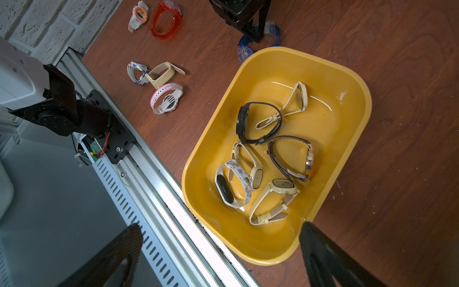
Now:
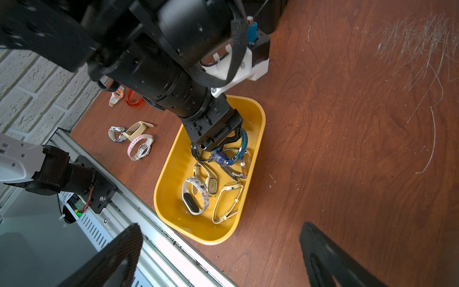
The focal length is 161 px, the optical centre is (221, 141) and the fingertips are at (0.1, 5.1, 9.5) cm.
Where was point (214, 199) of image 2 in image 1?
[254, 194]
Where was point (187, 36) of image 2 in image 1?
out of view
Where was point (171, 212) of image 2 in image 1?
[198, 193]
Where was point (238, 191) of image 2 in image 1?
[291, 195]
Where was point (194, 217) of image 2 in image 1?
[226, 208]
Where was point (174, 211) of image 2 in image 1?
[201, 192]
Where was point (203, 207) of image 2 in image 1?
[241, 201]
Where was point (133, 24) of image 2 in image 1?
out of view
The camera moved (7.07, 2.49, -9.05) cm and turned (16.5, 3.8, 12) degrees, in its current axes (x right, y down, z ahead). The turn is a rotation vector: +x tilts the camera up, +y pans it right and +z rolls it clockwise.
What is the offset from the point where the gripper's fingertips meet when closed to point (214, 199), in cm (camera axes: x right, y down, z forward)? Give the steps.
In image 1: (254, 194)
Lens distortion: small
Corrected for the turn = (254, 194) rotated by (-16.5, -3.8, -12) degrees = (264, 242)
Shift in x = 264 - 214 = 50 px
Pixels from centre = 264 - 221 = 43 px
Depth = (focal length * move right - pixels from centre * move ahead) / shift = (161 * 7.07 - 43 * (-9.05)) / 50 = (1138.27 - (-389.15)) / 50 = 1527.42 / 50 = 30.5 cm
Right of the camera: about -1.4 cm
Down from the camera: about 10.3 cm
Offset = (right, down, depth) - fingertips = (-1.4, 10.3, 30.5) - (0.1, 5.1, 9.5) = (-1.5, 5.2, 21.0) cm
Would closing now pinch that exact spot? no
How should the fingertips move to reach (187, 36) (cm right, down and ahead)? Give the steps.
In image 1: out of view, so can't triangulate
Estimated depth: about 11.6 cm
Right of the camera: about -2.5 cm
Down from the camera: about -7.0 cm
Offset = (right, down, depth) - fingertips = (-2.5, -7.0, 11.6) - (0.1, 5.1, 9.5) = (-2.6, -12.1, 2.1) cm
Would closing now pinch that exact spot? no
